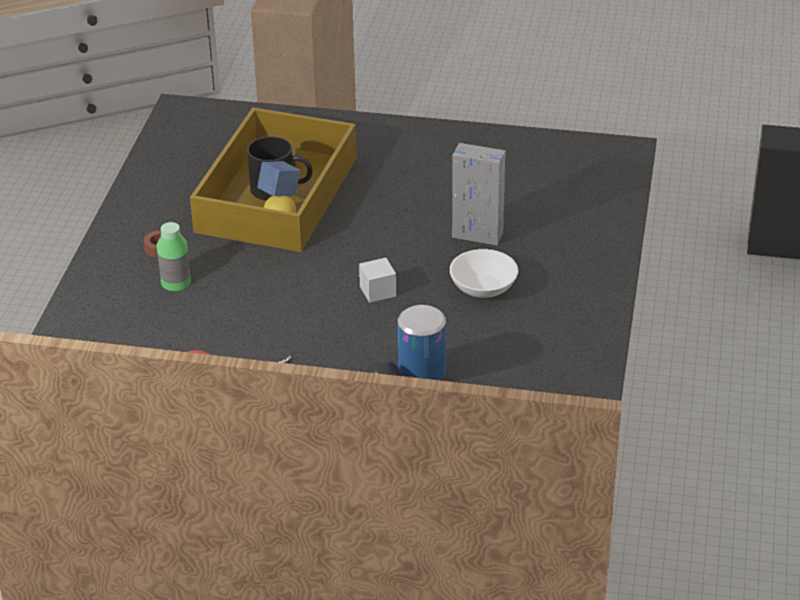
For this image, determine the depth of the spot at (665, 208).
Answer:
4.7m.
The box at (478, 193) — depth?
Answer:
3.1m.
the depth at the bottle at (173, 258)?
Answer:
3.0m.
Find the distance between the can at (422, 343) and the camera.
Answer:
2.8m.
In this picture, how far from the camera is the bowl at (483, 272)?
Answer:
3.1m.
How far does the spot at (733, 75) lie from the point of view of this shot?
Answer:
5.2m.
